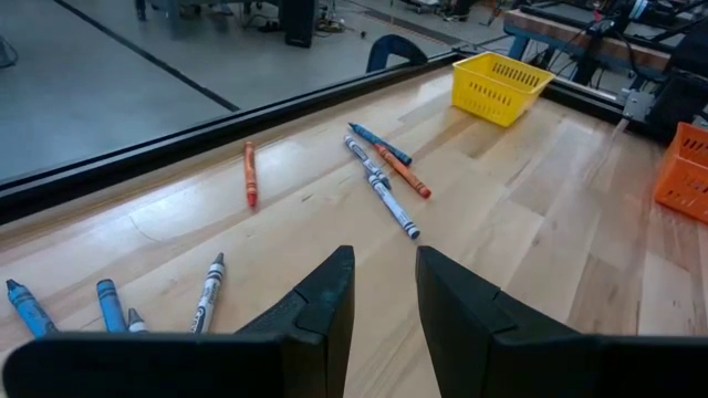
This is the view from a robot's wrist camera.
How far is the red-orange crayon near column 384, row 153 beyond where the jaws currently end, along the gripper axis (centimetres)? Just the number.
27.3
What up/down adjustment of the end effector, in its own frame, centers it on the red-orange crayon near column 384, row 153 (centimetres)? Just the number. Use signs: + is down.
2.4
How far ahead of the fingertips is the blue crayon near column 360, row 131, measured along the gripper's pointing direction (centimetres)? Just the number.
31.0
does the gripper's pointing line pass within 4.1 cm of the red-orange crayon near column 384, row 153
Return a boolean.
true
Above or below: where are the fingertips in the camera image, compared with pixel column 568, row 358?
above
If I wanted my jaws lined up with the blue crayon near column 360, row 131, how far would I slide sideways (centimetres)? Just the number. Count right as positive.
-0.7
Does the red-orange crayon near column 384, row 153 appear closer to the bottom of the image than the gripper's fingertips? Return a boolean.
false
